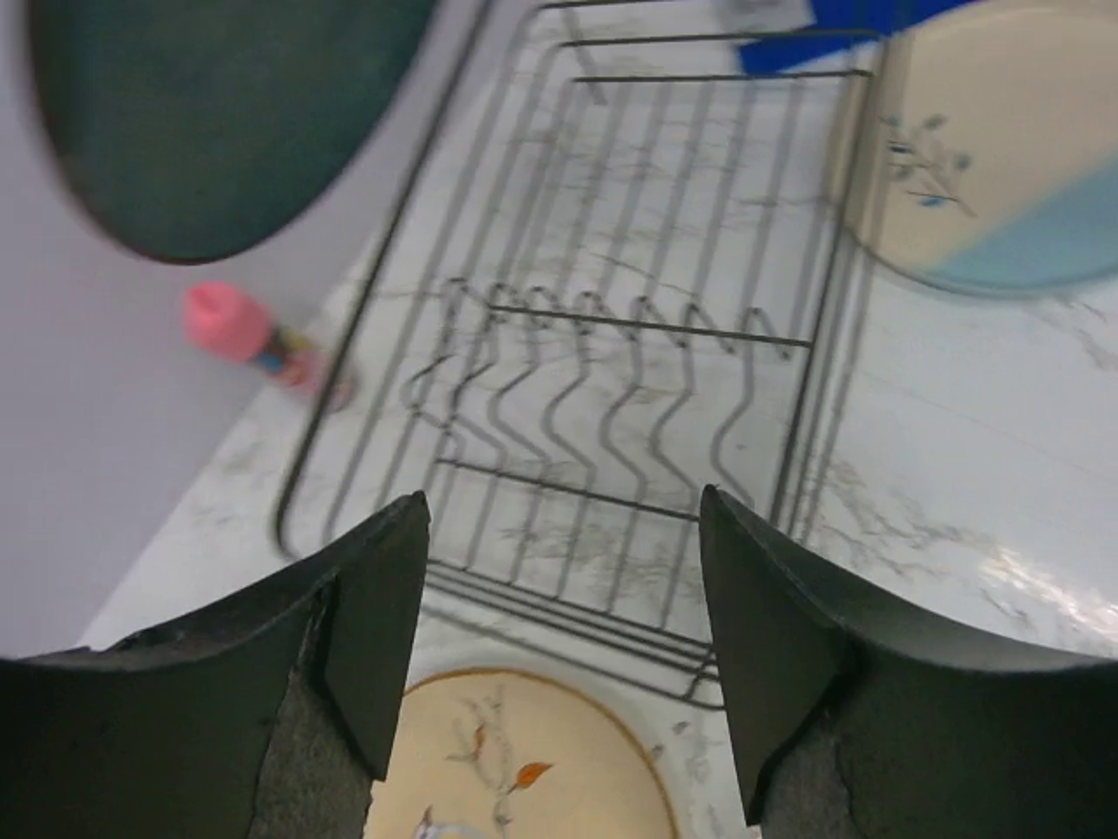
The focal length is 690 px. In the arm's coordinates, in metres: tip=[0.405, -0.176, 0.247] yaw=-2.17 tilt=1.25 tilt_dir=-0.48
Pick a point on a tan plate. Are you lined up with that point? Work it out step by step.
Tan plate: at (502, 752)
Spot straight below the gripper: (725, 605)
Gap right in the picture ≈ -0.124 m
Gap up in the picture ≈ -0.075 m
Picture right, in the arm's axes = (cos(yaw), sin(yaw)) = (cos(-2.17), sin(-2.17)) = (-0.564, -0.826)
Picture up, in the arm's axes = (-sin(yaw), cos(yaw)) = (0.826, -0.564)
Move = gap right × picture right + gap up × picture up = -0.124 × (-0.564, -0.826) + (-0.075) × (0.826, -0.564) = (0.008, 0.145) m
Goal = tip + move = (0.405, -0.176) + (0.008, 0.145) = (0.413, -0.031) m
Distance to move = √(0.008² + 0.145²) = 0.145 m
Lined up (within 0.02 m)? 0.145 ≥ 0.02, so no
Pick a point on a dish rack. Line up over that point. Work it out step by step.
Dish rack: at (591, 331)
Spot straight below the gripper: (725, 605)
Gap right in the picture ≈ -0.074 m
Gap up in the picture ≈ 0.179 m
Picture right, in the arm's axes = (cos(yaw), sin(yaw)) = (cos(-2.17), sin(-2.17)) = (-0.564, -0.826)
Picture up, in the arm's axes = (-sin(yaw), cos(yaw)) = (0.826, -0.564)
Move = gap right × picture right + gap up × picture up = -0.074 × (-0.564, -0.826) + 0.179 × (0.826, -0.564) = (0.190, -0.040) m
Goal = tip + move = (0.405, -0.176) + (0.190, -0.040) = (0.595, -0.216) m
Distance to move = √(0.190² + (-0.040)²) = 0.194 m
Lined up before the move (within 0.02 m)? 0.194 ≥ 0.02, so no
